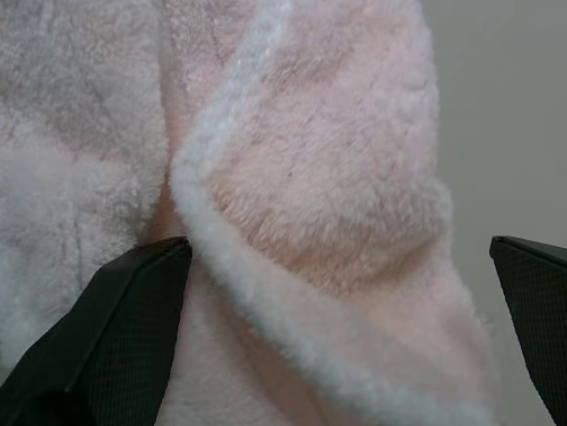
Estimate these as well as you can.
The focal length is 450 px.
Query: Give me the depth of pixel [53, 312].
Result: Approximately 8.3 centimeters.
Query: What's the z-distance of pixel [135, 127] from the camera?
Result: Approximately 8.6 centimeters.
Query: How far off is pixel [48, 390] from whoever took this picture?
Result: Approximately 5.8 centimeters.
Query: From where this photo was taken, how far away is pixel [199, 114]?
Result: Approximately 8.9 centimeters.
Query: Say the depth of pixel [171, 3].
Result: Approximately 8.7 centimeters.
